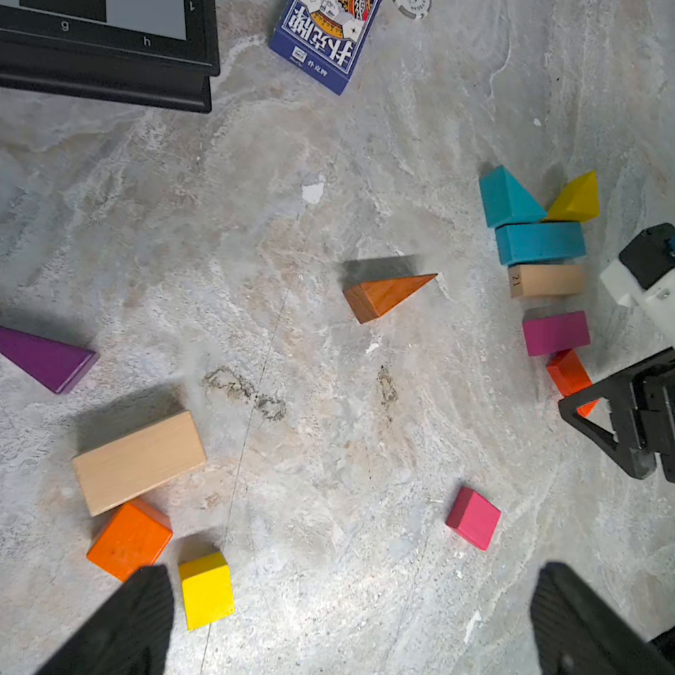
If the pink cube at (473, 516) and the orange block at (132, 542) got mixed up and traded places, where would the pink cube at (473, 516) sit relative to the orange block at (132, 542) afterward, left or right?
Left

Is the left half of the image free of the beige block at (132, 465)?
No

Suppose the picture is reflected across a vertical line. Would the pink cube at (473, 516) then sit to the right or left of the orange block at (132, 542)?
Left

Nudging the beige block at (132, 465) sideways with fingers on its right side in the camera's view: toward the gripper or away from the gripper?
Away from the gripper

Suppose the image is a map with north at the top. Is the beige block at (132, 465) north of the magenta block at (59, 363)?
No

